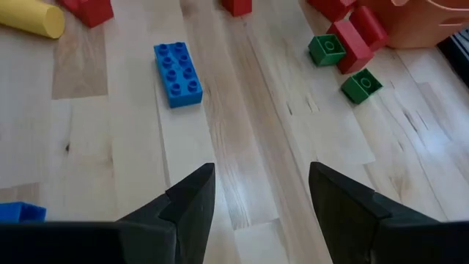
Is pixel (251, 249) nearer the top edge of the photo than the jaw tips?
No.

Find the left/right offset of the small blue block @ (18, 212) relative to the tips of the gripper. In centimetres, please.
14.7 centimeters to the left, roughly.

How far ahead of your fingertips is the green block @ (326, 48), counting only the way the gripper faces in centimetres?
About 21.3 centimeters.

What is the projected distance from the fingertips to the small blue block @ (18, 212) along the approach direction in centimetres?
The small blue block @ (18, 212) is 2.2 centimeters ahead.

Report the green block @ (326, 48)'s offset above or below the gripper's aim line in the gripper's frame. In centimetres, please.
Offset is 5.2 centimeters up.

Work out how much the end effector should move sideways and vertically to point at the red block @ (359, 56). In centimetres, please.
13.4 centimeters to the right and 4.3 centimeters up in the tool frame.

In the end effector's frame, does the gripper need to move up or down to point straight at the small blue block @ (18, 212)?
In the gripper's frame, the vertical direction toward the small blue block @ (18, 212) is down.

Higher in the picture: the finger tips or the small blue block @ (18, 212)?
The finger tips are higher in the picture.

